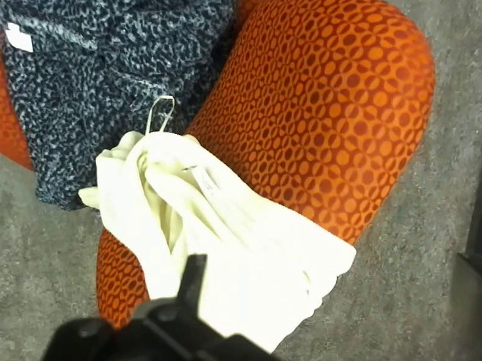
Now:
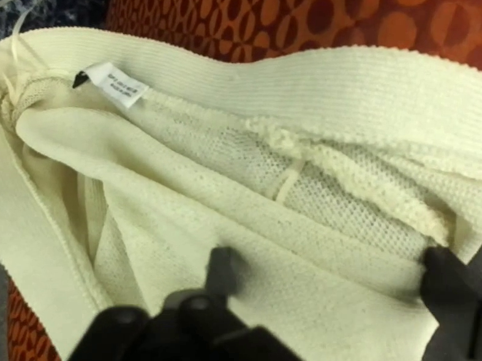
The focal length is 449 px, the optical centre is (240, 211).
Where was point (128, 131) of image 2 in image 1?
[205, 203]
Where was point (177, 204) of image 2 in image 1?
[218, 241]
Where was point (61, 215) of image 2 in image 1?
[161, 225]
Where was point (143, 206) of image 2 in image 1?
[203, 236]
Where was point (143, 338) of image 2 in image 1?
on the gripper
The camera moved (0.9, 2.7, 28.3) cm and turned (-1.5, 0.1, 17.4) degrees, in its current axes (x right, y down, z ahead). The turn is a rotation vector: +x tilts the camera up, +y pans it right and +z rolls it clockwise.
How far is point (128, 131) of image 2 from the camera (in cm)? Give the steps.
Match in image 1: (205, 203)
Lens distortion: small
With the camera's turn undone = (205, 203) rotated by (1.5, -0.1, -17.4) degrees = (202, 202)
Disparity in x = 202 - 128 = 74 px
Pixels from centre = 202 - 240 = -38 px
Depth = (focal length × move right - pixels from centre × move ahead) / disparity = (449 × 0.9 - (-38) × 28.3) / 74 = (404.1 - (-1075.4)) / 74 = 1479.5 / 74 = 20.0 cm
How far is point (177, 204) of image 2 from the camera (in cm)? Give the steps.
Match in image 1: (218, 241)
Lens distortion: small
With the camera's turn undone = (218, 241) rotated by (1.5, -0.1, -17.4) degrees = (225, 235)
Disparity in x = 225 - 177 = 48 px
Pixels from centre = 225 - 240 = -15 px
Depth = (focal length × move right - pixels from centre × move ahead) / disparity = (449 × 0.9 - (-15) × 28.3) / 48 = (404.1 - (-424.5)) / 48 = 828.6 / 48 = 17.3 cm
